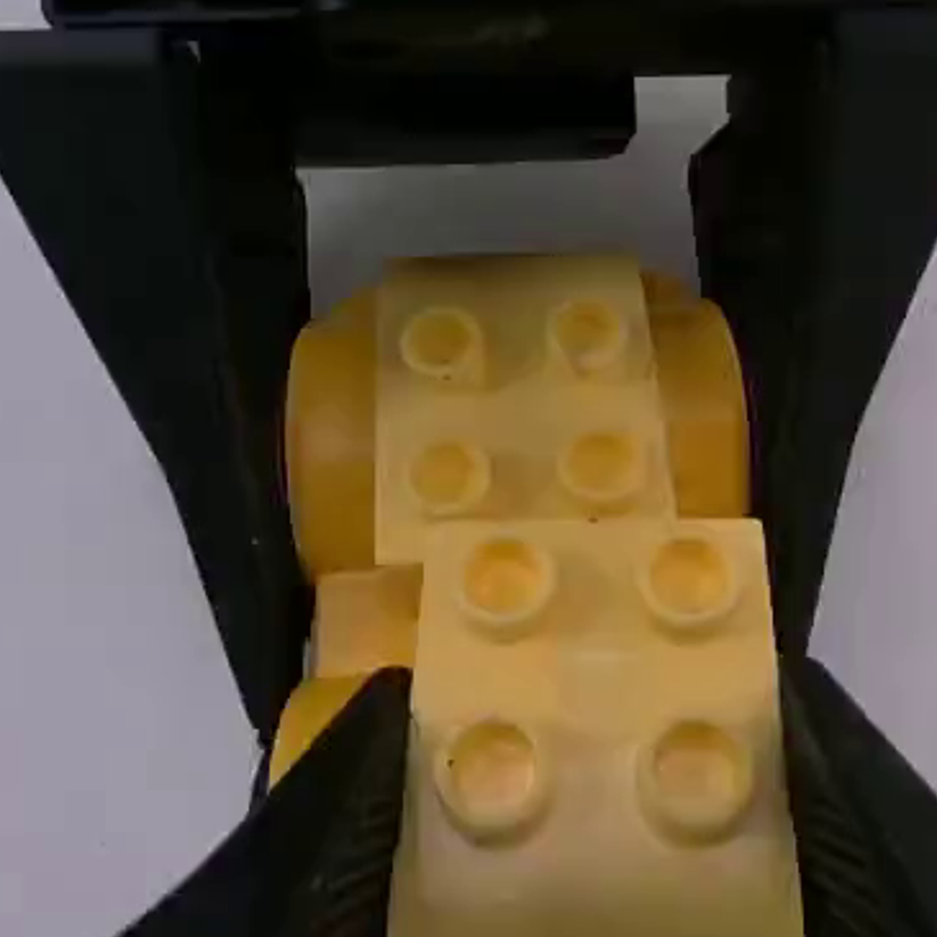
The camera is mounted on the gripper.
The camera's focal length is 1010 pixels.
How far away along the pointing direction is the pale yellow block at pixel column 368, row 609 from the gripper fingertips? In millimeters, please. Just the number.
16
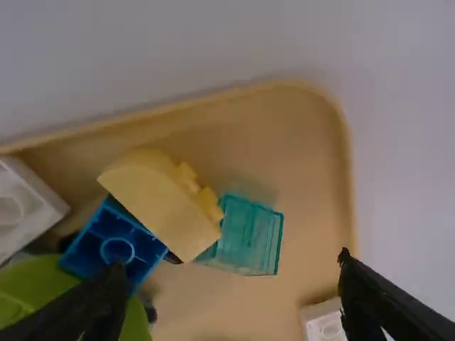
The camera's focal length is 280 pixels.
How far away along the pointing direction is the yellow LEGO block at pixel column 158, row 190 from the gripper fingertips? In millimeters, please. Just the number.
20
